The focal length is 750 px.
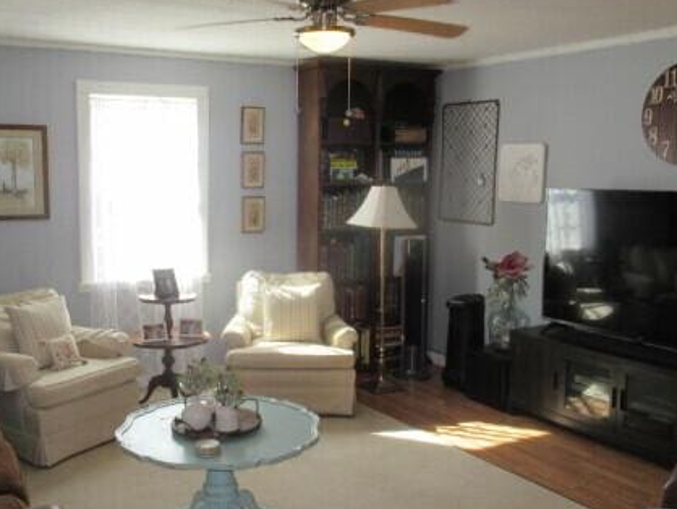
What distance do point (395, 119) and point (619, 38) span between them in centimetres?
183

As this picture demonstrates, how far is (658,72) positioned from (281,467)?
3.09 meters

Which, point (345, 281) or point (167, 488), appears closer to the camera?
point (167, 488)

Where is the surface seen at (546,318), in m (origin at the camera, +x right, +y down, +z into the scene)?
(1.37, 0.42, 5.10)

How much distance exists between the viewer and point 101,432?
4.19m

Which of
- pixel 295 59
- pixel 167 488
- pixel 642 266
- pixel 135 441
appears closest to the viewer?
pixel 135 441

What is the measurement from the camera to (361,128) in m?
5.80

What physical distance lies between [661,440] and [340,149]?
9.74 feet

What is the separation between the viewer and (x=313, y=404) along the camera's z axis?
4.77 meters

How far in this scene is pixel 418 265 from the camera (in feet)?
19.3

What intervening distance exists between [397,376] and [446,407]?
2.41 feet

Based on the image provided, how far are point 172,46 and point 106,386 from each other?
7.34 feet

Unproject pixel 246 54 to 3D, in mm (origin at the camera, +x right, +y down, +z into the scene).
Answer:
(-648, -1411, 5311)

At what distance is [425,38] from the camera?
459 cm

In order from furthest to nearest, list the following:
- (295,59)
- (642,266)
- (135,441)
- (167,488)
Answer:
(295,59)
(642,266)
(167,488)
(135,441)

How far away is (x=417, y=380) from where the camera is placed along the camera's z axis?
5.75 m

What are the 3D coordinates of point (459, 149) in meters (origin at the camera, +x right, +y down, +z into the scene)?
(0.93, -0.81, 5.97)

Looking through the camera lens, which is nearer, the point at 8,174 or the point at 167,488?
the point at 167,488

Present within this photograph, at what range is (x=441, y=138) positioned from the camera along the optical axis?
613 cm

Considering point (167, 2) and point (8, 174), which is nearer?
point (167, 2)

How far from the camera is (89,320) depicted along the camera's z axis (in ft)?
16.8

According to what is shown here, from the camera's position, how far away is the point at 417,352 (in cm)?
592

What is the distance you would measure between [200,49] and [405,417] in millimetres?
2784
